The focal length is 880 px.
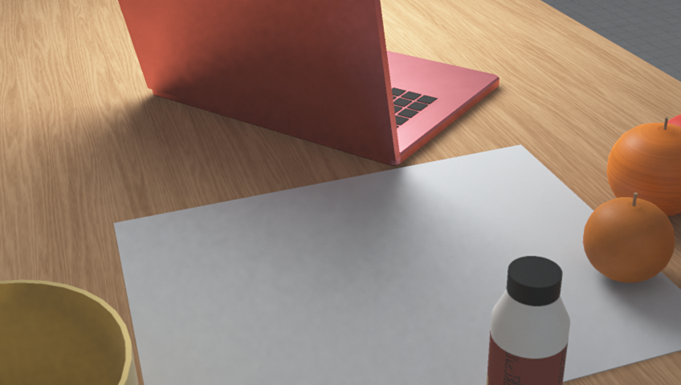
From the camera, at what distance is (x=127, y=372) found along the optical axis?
17.75 inches

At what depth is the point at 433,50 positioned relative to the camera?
106.4cm

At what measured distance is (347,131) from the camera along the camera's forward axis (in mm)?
824

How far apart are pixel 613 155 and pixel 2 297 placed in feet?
1.570

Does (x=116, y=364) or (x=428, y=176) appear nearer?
(x=116, y=364)

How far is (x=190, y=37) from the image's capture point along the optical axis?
87.3cm

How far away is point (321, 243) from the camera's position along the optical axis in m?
0.714

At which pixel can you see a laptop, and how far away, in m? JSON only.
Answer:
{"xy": [301, 71], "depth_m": 0.809}

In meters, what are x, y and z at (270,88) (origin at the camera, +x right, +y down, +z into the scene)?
(-0.068, -0.101, 0.851)

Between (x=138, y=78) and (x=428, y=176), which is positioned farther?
(x=138, y=78)

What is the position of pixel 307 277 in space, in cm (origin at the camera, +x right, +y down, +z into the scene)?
(-2.6, 6.5, 67.5)

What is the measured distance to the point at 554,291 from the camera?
48.1cm

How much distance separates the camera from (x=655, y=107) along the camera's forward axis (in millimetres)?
909

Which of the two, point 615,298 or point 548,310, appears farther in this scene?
point 615,298

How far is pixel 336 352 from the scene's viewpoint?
599mm

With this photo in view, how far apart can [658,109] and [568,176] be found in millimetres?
180

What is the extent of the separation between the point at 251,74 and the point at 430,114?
18.4 cm

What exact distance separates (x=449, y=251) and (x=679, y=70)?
2164mm
